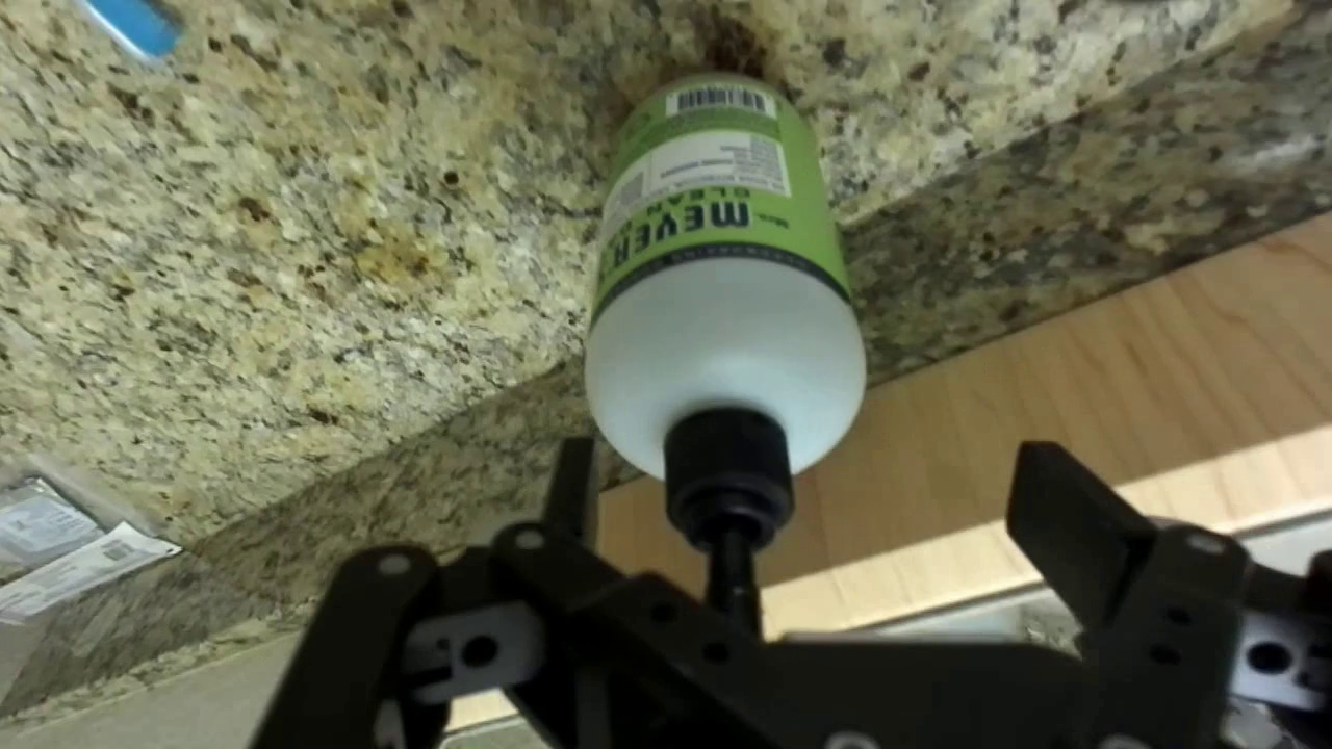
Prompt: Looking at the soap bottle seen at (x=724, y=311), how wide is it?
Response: Roughly 2.3 inches

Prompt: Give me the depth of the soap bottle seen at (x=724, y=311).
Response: Roughly 6.2 inches

